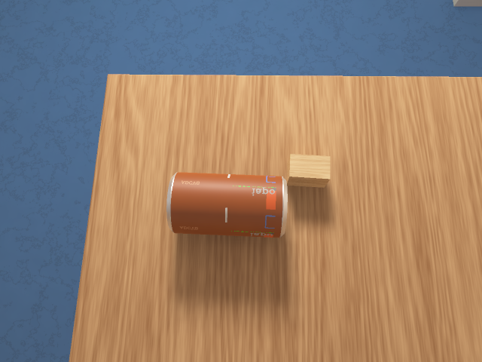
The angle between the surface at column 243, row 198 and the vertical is 88 degrees.
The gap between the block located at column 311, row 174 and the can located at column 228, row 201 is 0.7 cm.
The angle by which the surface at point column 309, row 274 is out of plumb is 90 degrees.
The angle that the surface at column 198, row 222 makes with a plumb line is 40 degrees.
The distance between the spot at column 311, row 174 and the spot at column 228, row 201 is 10.3 cm.
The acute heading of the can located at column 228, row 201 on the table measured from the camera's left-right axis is 3 degrees.
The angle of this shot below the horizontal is 73 degrees.
